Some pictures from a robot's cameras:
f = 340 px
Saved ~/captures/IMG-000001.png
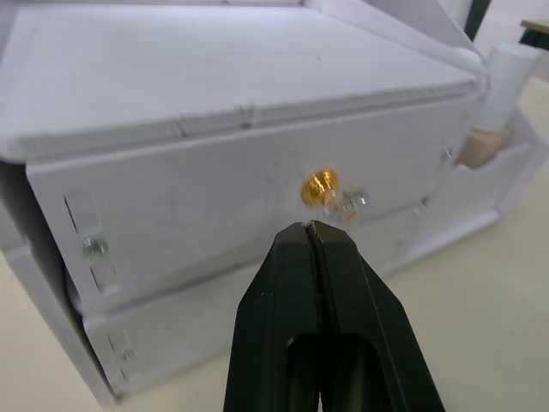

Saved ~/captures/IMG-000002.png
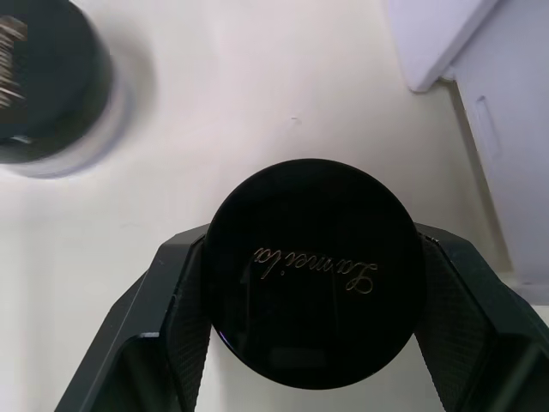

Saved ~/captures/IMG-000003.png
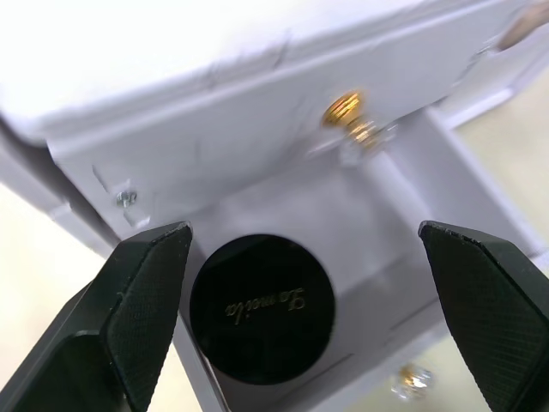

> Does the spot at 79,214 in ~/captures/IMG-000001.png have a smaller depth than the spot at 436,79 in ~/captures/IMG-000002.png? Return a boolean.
True
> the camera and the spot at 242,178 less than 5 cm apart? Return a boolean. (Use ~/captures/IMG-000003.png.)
False
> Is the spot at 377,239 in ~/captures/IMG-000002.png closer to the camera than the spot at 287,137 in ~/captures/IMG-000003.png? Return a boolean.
True
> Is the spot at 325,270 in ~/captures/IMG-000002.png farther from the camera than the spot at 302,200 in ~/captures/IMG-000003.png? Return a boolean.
False
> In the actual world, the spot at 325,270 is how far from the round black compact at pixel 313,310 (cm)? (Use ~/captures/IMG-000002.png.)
0.9
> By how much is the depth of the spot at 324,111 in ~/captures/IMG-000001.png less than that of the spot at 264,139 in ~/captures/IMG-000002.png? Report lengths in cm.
2.7
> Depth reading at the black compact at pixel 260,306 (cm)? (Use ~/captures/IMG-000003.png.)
11.7
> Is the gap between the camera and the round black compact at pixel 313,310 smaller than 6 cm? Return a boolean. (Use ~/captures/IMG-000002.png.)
False
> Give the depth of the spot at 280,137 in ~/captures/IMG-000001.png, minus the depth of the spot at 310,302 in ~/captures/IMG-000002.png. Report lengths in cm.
2.1
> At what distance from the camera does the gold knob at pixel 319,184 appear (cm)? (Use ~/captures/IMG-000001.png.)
11.0
